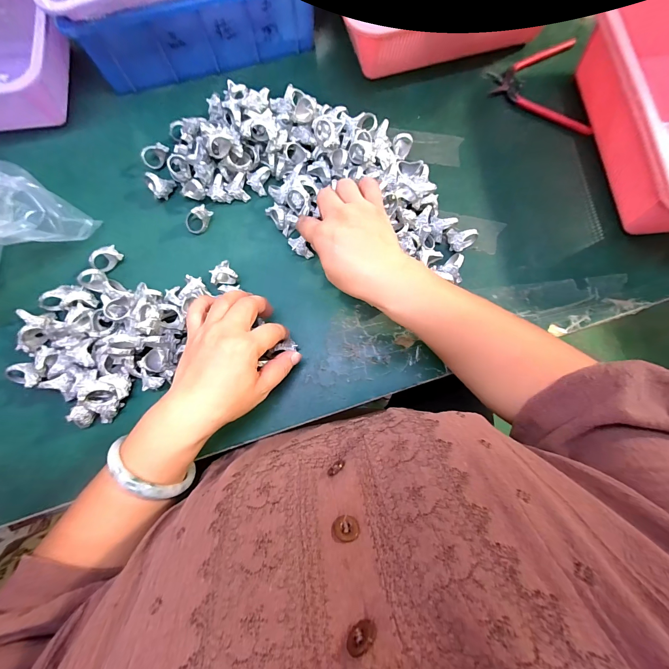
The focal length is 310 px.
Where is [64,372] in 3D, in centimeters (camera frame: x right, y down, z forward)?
(-27.4, 3.8, 31.7)

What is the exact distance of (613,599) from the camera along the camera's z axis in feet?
0.393

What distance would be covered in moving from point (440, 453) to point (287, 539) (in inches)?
3.76

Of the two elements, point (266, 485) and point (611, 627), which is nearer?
point (611, 627)

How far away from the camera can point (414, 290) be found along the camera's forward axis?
26.9 centimetres

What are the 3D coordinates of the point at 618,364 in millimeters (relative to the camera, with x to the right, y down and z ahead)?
(200, 21, 220)

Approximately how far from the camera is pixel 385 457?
0.631 ft

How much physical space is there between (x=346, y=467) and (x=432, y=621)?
0.261 ft

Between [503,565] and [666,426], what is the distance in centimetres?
14.8

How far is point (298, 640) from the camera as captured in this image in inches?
5.14

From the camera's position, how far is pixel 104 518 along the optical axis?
22.5 cm

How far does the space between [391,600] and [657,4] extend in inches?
28.72

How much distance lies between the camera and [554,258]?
0.359m

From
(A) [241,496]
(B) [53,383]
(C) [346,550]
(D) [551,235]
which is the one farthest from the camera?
(D) [551,235]

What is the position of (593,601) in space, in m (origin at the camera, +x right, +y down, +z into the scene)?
(0.101, 0.104, 0.122)

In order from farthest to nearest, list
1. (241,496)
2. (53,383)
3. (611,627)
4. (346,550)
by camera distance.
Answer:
(53,383), (241,496), (346,550), (611,627)

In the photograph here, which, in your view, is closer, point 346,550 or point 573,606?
point 573,606

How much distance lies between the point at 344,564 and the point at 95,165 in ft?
1.666

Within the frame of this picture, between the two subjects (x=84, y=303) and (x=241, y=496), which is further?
(x=84, y=303)

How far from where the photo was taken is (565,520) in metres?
0.147

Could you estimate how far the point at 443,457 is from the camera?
0.592ft

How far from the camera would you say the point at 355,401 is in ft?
1.086

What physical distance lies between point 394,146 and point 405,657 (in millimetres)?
446
